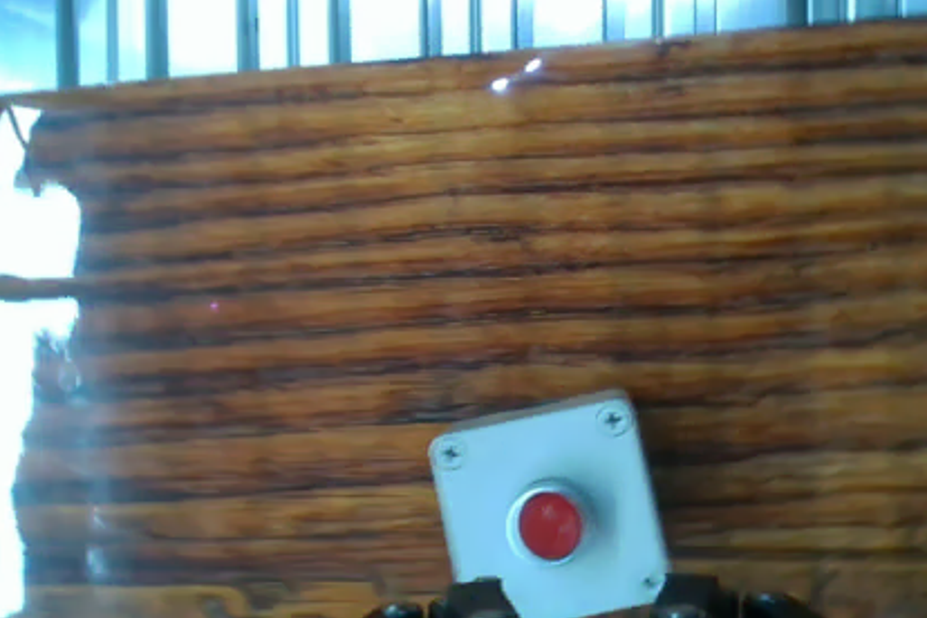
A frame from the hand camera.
Query: Across, is the red button bigger than 40 millimetres?
A: Yes B: No
Result: B
